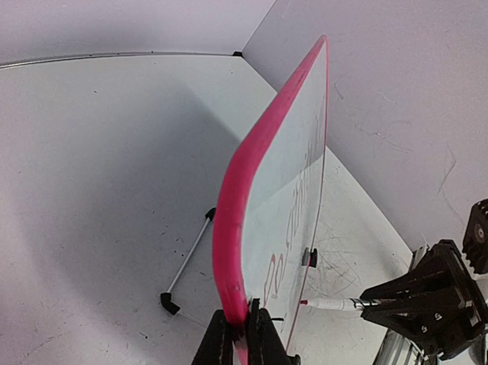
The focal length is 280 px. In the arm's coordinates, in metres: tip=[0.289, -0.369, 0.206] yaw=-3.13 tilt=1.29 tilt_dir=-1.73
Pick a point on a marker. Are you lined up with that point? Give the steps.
Marker: at (342, 304)
Where the gripper would land if lowered straight down: (136, 360)
Error right in the image ≈ 0.115 m
Error up in the image ≈ 0.036 m
Image right, in the arm's axes = (cos(yaw), sin(yaw)) = (cos(-3.13), sin(-3.13)) = (-1.000, -0.012)
Image up, in the arm's axes = (-sin(yaw), cos(yaw)) = (0.012, -1.000)
Move = error right × image right + error up × image up = 0.115 × (-1.000, -0.012) + 0.036 × (0.012, -1.000) = (-0.115, -0.037) m
Target = tip + move = (0.289, -0.369) + (-0.115, -0.037) = (0.174, -0.406) m
Length of the move = √((-0.115)² + (-0.037)²) = 0.121 m
Lined up (within 0.02 m)? 0.121 ≥ 0.02, so no
